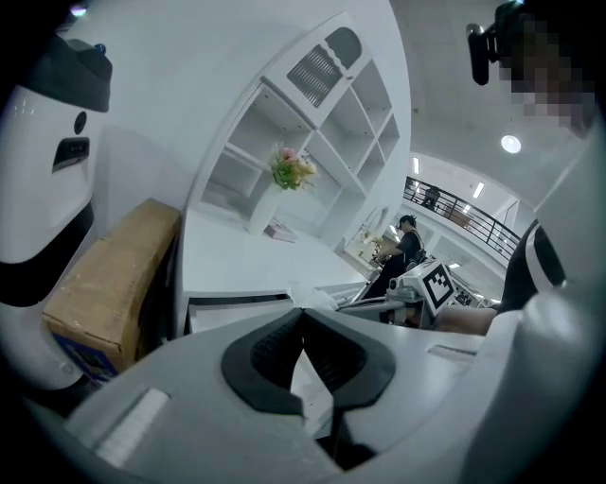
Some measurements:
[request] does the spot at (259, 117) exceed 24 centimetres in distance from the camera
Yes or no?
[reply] Yes
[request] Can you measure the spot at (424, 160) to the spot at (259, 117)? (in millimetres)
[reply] 5818 millimetres
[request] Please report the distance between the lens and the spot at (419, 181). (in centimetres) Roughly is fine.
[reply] 404 centimetres
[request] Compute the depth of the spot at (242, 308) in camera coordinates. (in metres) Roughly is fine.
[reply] 0.36 metres
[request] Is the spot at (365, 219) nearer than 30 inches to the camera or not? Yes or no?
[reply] No
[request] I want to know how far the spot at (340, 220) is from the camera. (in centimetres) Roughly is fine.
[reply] 120 centimetres
